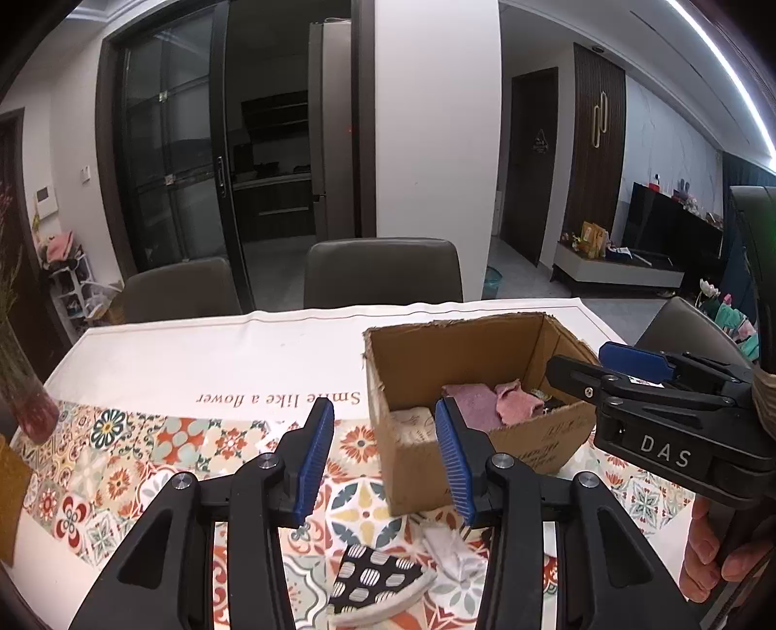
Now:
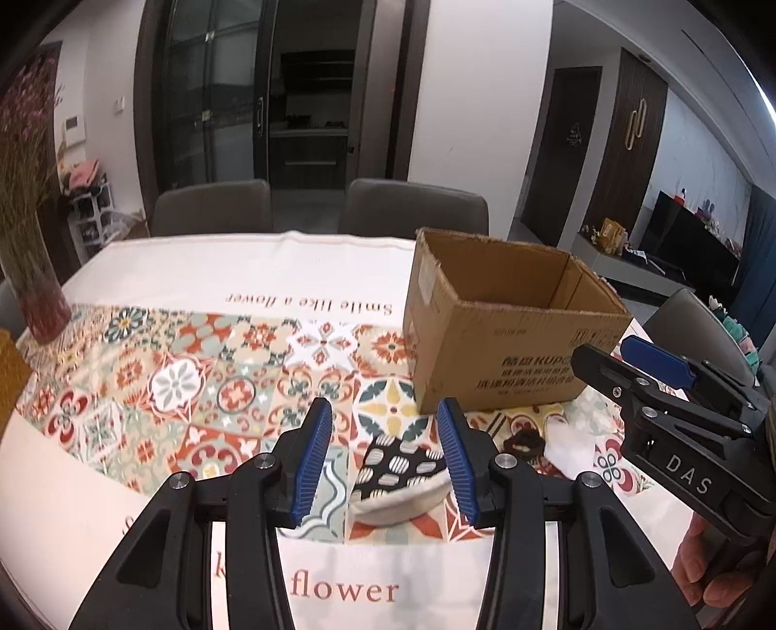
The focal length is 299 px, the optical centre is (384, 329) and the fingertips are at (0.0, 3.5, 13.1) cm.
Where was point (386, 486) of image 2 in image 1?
[356, 602]
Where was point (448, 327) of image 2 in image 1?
[395, 460]
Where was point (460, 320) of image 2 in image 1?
[405, 456]
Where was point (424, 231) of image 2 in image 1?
[371, 332]
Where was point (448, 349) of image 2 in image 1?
[401, 479]
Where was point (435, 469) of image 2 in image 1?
[403, 582]
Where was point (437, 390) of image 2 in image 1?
[402, 503]
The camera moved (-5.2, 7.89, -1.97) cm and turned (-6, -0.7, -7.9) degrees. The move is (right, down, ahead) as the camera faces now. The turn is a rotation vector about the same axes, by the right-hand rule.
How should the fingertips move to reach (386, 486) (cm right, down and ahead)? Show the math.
In image 1: (356, 602)
Lens distortion: too large to triangulate
Depth by eye ≈ 21.0 cm
Right of the camera ≈ 0.1 cm
Down from the camera ≈ 12.2 cm
From the fingertips = (right, down, depth) − fingertips = (0.1, 12.2, 21.0) − (0.0, 3.5, 13.1) = (0.1, 8.7, 7.9) cm
Between the fingers? no
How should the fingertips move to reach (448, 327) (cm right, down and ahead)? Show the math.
In image 1: (395, 460)
Lens distortion: too large to triangulate
Depth by eye ≈ 23.3 cm
Right of the camera = (x − centre x) × depth ÷ focal length = (448 − 384) × 23.3 ÷ 299 = 5.0 cm
Down from the camera = (y − centre y) × depth ÷ focal length = (327 − 329) × 23.3 ÷ 299 = -0.2 cm
From the fingertips = (right, down, depth) − fingertips = (5.0, -0.2, 23.3) − (0.0, 3.5, 13.1) = (5.0, -3.7, 10.2) cm
Between the fingers? no
